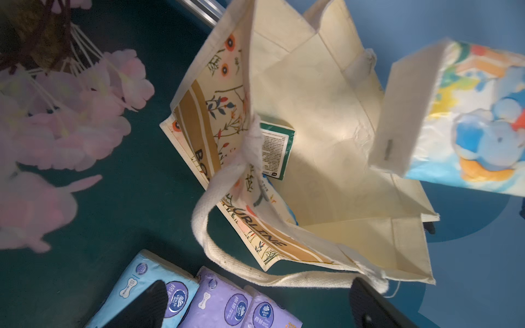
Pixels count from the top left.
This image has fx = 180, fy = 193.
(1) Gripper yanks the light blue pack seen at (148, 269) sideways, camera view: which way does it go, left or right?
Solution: Right.
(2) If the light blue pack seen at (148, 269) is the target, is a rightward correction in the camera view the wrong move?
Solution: Yes.
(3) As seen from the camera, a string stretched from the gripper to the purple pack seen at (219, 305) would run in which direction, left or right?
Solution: Left.
